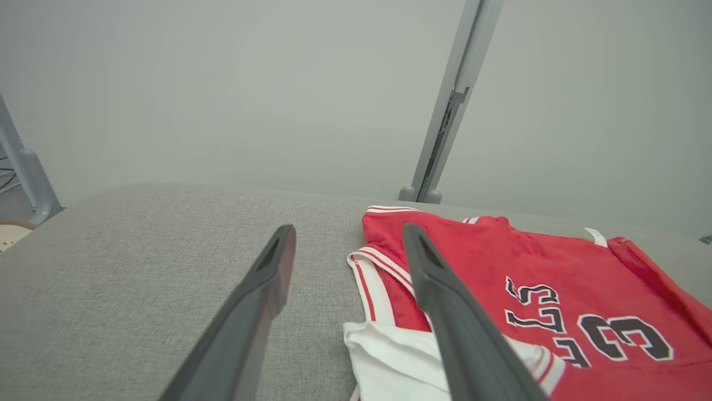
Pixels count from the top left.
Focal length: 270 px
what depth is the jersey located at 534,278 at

0.28 metres

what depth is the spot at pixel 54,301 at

0.20 metres

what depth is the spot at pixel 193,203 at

0.33 metres

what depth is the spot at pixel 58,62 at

0.53 metres

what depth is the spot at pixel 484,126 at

0.66 metres

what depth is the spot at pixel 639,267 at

0.32 metres

